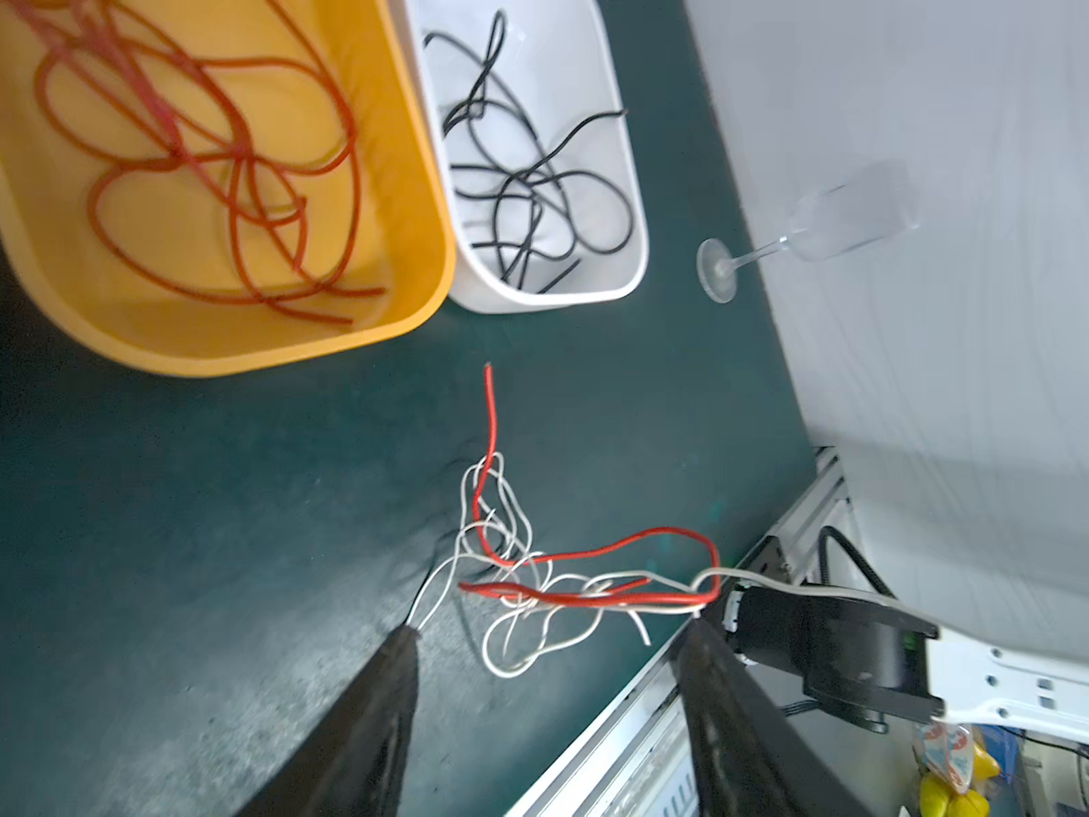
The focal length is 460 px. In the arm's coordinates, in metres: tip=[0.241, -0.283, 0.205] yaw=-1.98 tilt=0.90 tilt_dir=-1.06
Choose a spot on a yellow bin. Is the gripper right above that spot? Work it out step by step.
Yellow bin: at (164, 333)
Spot straight below the gripper: (333, 559)
Gap right in the picture ≈ -0.083 m
Gap up in the picture ≈ 0.100 m
Picture right, in the arm's axes = (cos(yaw), sin(yaw)) = (cos(-1.98), sin(-1.98)) = (-0.398, -0.917)
Picture up, in the arm's axes = (-sin(yaw), cos(yaw)) = (0.917, -0.398)
Move = gap right × picture right + gap up × picture up = -0.083 × (-0.398, -0.917) + 0.100 × (0.917, -0.398) = (0.125, 0.036) m
Target = tip + move = (0.241, -0.283) + (0.125, 0.036) = (0.366, -0.247) m
Length of the move = √(0.125² + 0.036²) = 0.130 m
Lined up (within 0.02 m)? 0.130 ≥ 0.02, so no
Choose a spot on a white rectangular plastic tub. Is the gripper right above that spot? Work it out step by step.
White rectangular plastic tub: at (554, 63)
Spot straight below the gripper: (333, 559)
Gap right in the picture ≈ 0.129 m
Gap up in the picture ≈ 0.353 m
Picture right, in the arm's axes = (cos(yaw), sin(yaw)) = (cos(-1.98), sin(-1.98)) = (-0.398, -0.917)
Picture up, in the arm's axes = (-sin(yaw), cos(yaw)) = (0.917, -0.398)
Move = gap right × picture right + gap up × picture up = 0.129 × (-0.398, -0.917) + 0.353 × (0.917, -0.398) = (0.272, -0.259) m
Target = tip + move = (0.241, -0.283) + (0.272, -0.259) = (0.513, -0.542) m
Length of the move = √(0.272² + (-0.259)²) = 0.376 m
Lined up (within 0.02 m)? 0.376 ≥ 0.02, so no
